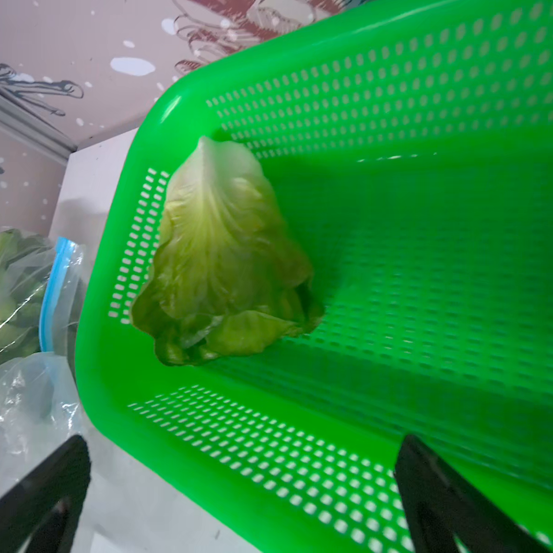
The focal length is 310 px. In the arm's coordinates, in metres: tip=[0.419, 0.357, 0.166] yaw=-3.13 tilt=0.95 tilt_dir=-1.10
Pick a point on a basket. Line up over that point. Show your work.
Basket: at (467, 143)
Spot straight below the gripper: (355, 421)
Offset right in the image ~ 0.097 m
Offset up in the image ~ 0.168 m
Image right, in the arm's axes = (cos(yaw), sin(yaw)) = (cos(-3.13), sin(-3.13)) = (-1.000, -0.012)
Image up, in the arm's axes = (-sin(yaw), cos(yaw)) = (0.012, -1.000)
Move = offset right * image right + offset up * image up = 0.097 * (-1.000, -0.012) + 0.168 * (0.012, -1.000) = (-0.095, -0.169) m
New position = tip + move = (0.419, 0.357) + (-0.095, -0.169) = (0.324, 0.188) m
Length of the move = sqrt((-0.095)**2 + (-0.169)**2) = 0.194 m
Lined up before moving (within 0.02 m)? 0.194 >= 0.02, so no
